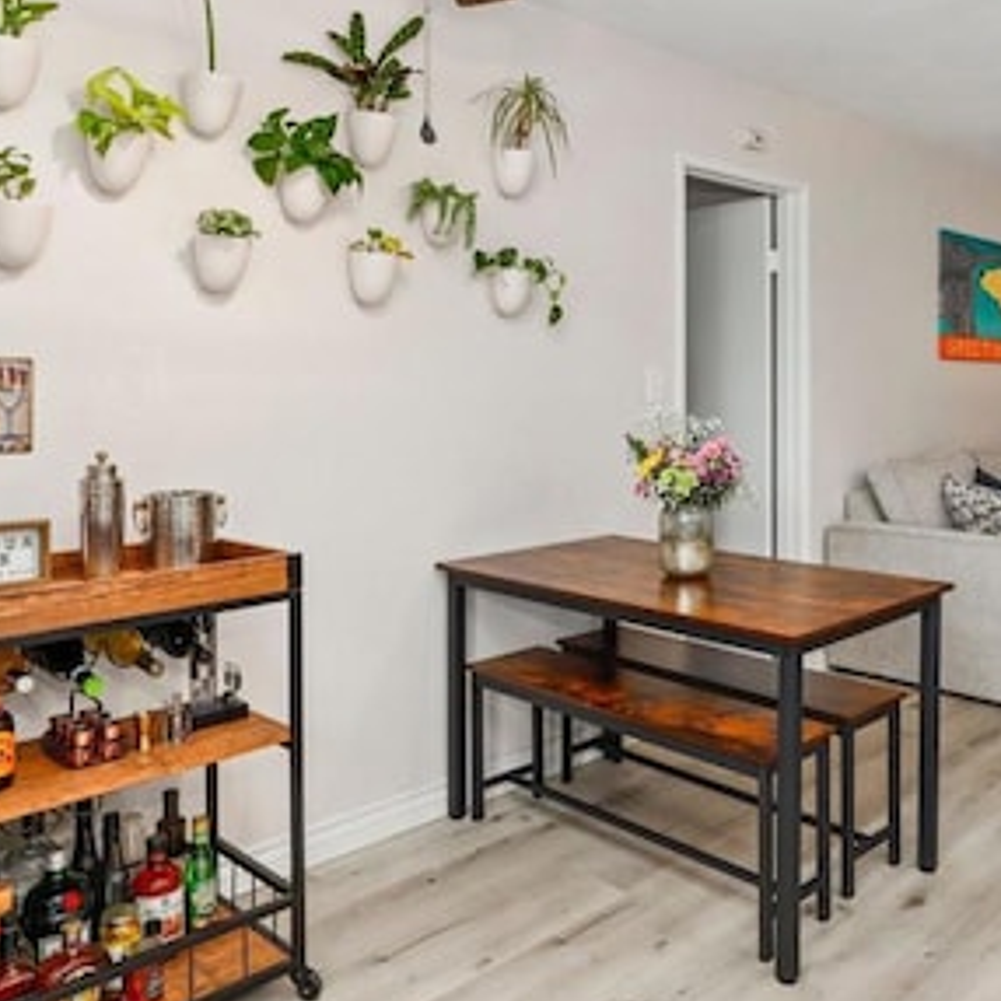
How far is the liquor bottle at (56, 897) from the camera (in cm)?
195.5
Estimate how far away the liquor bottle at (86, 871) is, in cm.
210.7
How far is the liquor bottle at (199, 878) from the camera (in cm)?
215.8
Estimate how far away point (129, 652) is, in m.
2.162
